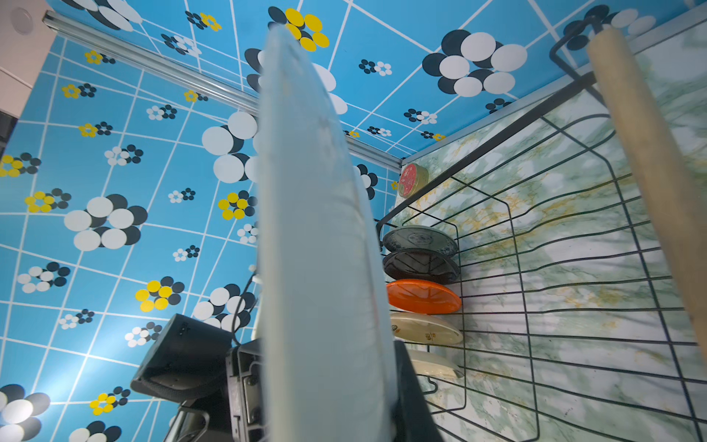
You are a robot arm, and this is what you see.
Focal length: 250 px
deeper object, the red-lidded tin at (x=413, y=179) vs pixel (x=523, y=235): the red-lidded tin at (x=413, y=179)
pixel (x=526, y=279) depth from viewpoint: 371 millimeters
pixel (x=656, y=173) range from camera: 124 millimeters
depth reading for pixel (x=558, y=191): 361 millimeters
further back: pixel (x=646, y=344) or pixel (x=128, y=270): pixel (x=128, y=270)
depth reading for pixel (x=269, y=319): 65 millimeters
